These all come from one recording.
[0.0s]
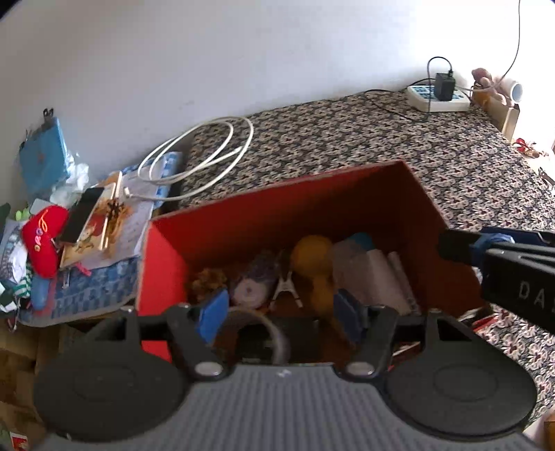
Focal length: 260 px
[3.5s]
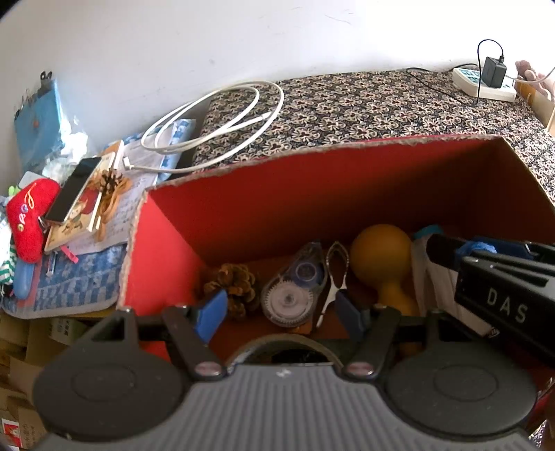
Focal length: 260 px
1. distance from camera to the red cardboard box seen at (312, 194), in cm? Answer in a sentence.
The estimated depth of the red cardboard box seen at (312, 194) from the camera is 18.8 cm.
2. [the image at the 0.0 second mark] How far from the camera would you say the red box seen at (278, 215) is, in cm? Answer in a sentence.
Seen from the camera, the red box seen at (278, 215) lies at a depth of 28.6 cm.
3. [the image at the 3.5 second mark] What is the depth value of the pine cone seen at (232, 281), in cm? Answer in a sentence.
The distance from the camera to the pine cone seen at (232, 281) is 21.1 cm.
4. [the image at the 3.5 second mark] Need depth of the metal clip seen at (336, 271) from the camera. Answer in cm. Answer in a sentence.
The camera depth at the metal clip seen at (336, 271) is 22.7 cm.
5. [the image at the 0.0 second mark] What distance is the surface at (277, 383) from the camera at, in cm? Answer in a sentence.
Along the camera's viewing axis, the surface at (277, 383) is 5.5 cm out.
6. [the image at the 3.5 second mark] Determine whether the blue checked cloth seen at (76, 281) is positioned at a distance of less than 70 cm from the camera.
Yes.
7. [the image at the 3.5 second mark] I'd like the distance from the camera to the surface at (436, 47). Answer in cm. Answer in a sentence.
The surface at (436, 47) appears at a camera distance of 41.9 cm.
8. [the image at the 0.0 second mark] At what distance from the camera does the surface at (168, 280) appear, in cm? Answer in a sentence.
The depth of the surface at (168, 280) is 26.4 cm.
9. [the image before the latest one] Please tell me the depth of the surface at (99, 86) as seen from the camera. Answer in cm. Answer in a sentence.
The distance between the camera and the surface at (99, 86) comes out to 44.5 cm.
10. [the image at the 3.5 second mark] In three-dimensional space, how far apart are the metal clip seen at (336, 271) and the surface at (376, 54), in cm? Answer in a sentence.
Between the metal clip seen at (336, 271) and the surface at (376, 54), the distance is 51.5 cm.
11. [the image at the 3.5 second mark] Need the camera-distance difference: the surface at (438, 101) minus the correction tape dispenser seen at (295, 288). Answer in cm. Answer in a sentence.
The surface at (438, 101) is farther from the camera than the correction tape dispenser seen at (295, 288) by 17.2 cm.
